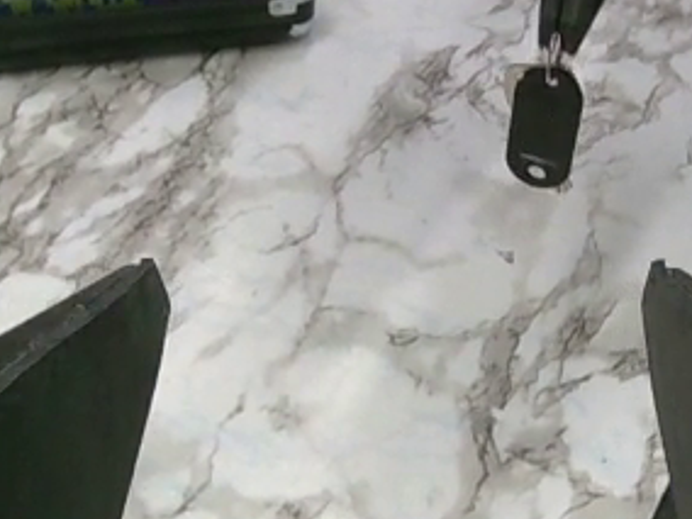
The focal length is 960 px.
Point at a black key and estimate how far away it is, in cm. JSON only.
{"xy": [547, 98], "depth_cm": 29.0}
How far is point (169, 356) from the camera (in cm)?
38.5
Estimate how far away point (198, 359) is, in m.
0.39
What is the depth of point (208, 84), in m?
0.50
